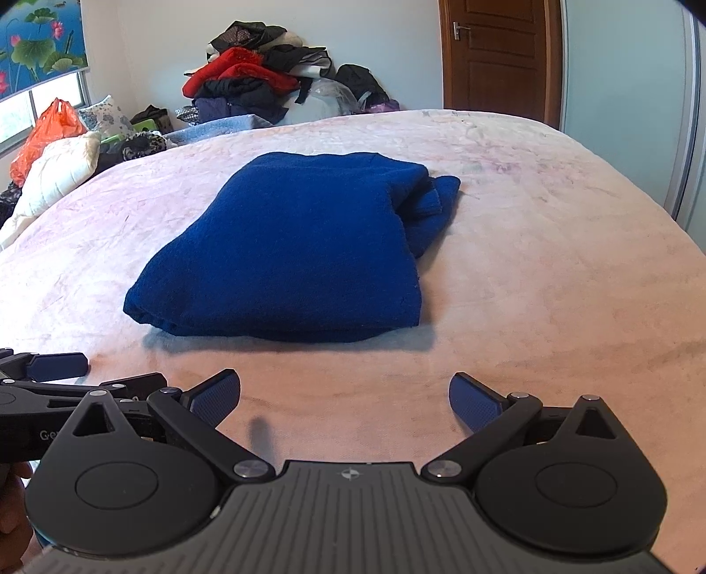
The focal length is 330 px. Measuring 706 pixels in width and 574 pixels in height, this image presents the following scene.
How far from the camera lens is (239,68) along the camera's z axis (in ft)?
4.537

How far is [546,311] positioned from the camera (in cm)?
17.7

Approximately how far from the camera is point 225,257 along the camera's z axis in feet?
0.670

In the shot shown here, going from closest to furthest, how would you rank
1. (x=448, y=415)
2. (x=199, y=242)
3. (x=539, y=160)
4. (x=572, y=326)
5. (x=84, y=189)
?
(x=448, y=415) → (x=572, y=326) → (x=199, y=242) → (x=539, y=160) → (x=84, y=189)

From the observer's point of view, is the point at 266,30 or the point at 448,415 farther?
the point at 266,30

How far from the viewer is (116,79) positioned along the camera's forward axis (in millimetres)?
1795

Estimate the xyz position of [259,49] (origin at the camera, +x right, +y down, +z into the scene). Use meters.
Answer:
(-0.539, -1.459, 1.495)

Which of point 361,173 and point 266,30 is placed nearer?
point 361,173

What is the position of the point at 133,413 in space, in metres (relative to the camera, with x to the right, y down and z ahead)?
(-0.061, 0.033, 0.073)

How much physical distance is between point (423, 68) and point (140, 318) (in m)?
2.361

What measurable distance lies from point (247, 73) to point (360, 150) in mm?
1493

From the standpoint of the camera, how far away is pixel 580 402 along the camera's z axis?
7.3 centimetres

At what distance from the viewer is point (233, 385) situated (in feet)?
0.402

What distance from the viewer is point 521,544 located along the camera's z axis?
0.035 m

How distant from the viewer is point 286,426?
0.146 meters

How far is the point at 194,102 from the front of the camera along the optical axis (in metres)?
1.529

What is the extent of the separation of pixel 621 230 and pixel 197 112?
1.948m

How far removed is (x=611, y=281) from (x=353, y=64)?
229.6 centimetres

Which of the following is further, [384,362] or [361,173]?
[361,173]

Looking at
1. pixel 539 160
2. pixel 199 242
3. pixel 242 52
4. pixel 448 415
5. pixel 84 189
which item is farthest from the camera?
pixel 242 52

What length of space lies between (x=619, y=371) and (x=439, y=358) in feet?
0.363

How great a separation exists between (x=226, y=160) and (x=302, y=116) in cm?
140.9

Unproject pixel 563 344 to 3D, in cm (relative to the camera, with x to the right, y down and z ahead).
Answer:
(12.2, 2.8, 15.7)
